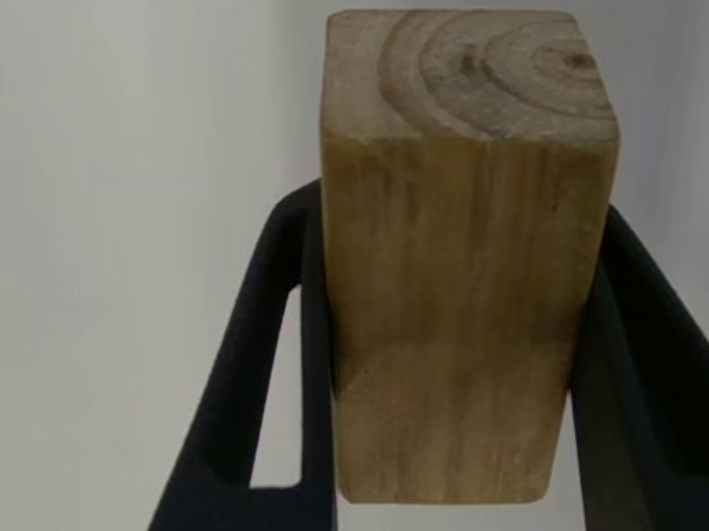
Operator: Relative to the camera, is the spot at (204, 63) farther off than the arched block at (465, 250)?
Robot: Yes.
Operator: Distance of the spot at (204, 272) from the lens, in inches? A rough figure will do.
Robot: 8
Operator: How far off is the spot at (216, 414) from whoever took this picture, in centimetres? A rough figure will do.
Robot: 8
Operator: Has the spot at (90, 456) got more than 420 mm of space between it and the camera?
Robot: No.
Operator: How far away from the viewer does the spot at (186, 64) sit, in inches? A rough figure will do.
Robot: 7
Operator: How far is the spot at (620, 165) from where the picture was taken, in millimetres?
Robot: 187
